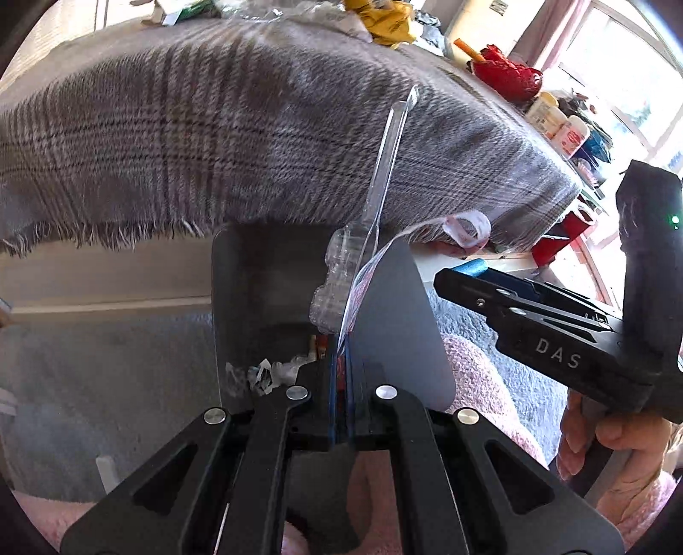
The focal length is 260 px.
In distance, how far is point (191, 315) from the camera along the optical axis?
352 mm

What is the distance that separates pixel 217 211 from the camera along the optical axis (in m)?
0.182

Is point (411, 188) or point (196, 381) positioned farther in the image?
point (196, 381)

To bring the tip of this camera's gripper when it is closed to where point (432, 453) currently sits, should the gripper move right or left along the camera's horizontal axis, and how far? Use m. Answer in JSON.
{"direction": "right", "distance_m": 0.022}

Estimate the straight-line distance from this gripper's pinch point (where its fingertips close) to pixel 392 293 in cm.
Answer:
11.5

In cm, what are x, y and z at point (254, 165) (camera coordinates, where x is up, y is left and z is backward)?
(7.2, 5.8, -15.5)

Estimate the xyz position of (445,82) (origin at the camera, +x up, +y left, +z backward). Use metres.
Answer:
(0.161, -0.086, -0.163)

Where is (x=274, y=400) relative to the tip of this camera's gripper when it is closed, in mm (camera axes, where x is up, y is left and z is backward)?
(-3, 20, 59)

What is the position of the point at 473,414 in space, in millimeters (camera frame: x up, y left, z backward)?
(-41, -39, -63)

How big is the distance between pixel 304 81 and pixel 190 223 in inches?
5.44

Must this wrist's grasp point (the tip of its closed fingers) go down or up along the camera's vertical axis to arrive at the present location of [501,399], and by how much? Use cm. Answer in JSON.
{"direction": "down", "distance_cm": 14.4}

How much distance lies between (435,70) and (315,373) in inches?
11.26

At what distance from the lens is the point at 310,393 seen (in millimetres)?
76

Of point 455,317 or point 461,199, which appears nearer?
point 461,199

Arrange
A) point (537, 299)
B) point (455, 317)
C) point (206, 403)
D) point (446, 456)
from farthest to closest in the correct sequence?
point (455, 317), point (206, 403), point (537, 299), point (446, 456)

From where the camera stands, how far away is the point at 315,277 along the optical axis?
219 millimetres

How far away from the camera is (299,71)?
10.6 centimetres

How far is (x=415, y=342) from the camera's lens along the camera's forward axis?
21.8cm

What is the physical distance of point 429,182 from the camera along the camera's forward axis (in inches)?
8.44

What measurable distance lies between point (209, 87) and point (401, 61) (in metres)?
0.143

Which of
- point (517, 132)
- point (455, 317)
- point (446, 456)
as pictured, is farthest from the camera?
point (455, 317)

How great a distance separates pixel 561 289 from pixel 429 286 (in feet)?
1.338

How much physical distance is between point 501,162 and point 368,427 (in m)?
0.253

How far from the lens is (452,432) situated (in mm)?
62

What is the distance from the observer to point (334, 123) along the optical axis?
142 mm

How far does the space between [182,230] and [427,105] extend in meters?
0.207

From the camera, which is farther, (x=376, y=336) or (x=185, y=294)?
(x=185, y=294)
